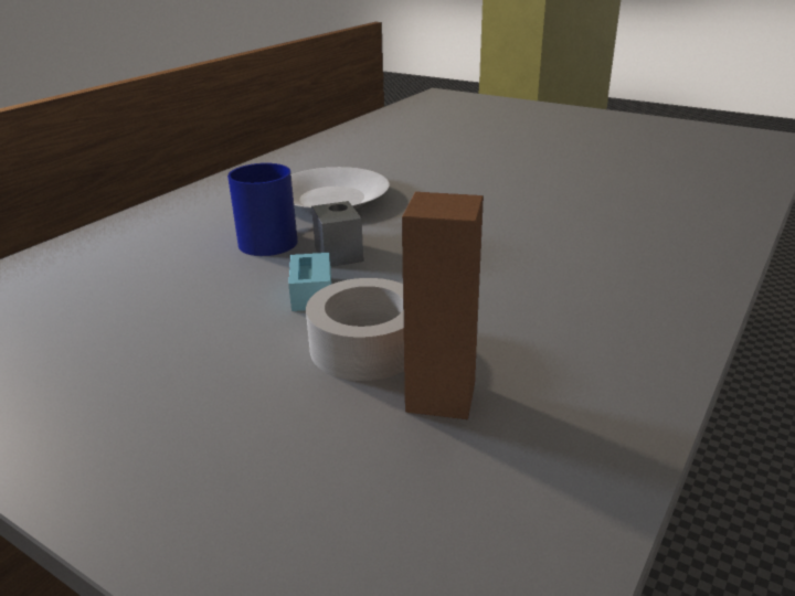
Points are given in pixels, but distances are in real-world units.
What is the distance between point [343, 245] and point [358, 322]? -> 6 inches.
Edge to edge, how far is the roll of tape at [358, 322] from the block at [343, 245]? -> 5 inches.
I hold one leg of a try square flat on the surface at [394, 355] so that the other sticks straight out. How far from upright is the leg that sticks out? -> 90°.
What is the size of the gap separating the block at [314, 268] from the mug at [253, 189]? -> 3 inches.
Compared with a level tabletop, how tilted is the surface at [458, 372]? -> 90°.
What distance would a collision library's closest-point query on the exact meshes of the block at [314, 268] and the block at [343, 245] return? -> 1 inch.
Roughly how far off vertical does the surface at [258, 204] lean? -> 0°.
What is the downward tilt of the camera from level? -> 30°.
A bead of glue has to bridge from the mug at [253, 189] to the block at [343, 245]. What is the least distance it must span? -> 1 inch.
